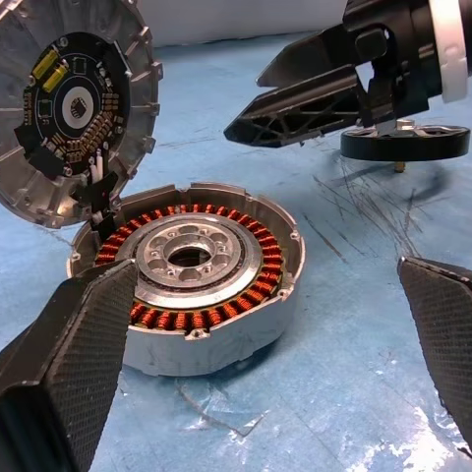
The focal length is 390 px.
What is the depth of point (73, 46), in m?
0.122
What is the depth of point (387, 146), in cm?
24.8
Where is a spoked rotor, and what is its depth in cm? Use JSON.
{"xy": [403, 144], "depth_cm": 24.3}
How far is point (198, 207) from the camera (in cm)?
18.1
